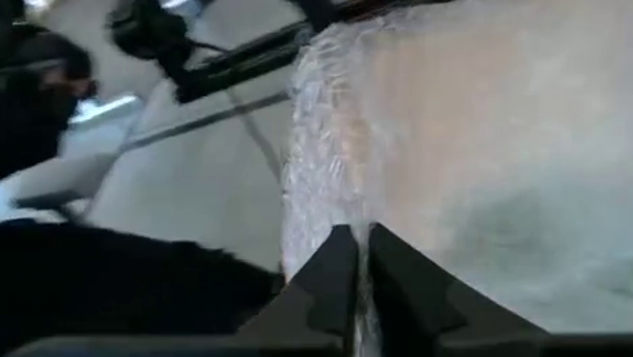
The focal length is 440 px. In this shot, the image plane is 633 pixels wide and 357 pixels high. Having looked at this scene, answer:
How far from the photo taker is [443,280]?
73mm

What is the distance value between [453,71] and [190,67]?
397mm

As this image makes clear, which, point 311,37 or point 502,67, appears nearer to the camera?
point 502,67

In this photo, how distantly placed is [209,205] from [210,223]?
0.095 meters

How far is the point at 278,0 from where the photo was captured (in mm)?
2598

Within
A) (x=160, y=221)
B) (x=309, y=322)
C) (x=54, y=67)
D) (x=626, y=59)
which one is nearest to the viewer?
(x=309, y=322)

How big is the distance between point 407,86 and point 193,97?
0.376 meters

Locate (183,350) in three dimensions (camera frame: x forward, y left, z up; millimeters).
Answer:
(34, 10, -13)

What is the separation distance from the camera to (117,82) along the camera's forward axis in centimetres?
294.4

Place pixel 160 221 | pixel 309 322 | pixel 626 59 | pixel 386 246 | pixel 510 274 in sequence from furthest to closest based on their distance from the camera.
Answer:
pixel 160 221 > pixel 626 59 > pixel 510 274 > pixel 386 246 > pixel 309 322

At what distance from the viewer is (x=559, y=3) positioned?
0.401m

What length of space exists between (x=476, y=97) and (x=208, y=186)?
5.093 ft

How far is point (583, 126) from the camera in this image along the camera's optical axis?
12.20 inches

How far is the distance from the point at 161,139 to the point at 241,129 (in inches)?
22.94

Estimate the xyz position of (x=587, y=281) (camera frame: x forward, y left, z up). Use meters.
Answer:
(0.245, -0.153, -0.058)

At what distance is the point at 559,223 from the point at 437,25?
26.6cm

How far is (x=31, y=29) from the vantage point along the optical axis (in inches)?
17.45

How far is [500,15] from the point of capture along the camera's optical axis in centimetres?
42.6

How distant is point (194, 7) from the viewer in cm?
314.2

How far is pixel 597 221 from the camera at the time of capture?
26.3cm

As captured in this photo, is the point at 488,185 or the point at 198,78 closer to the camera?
the point at 488,185

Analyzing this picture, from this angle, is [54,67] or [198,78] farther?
[198,78]

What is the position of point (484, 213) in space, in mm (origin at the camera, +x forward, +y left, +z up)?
(300, -115, -24)
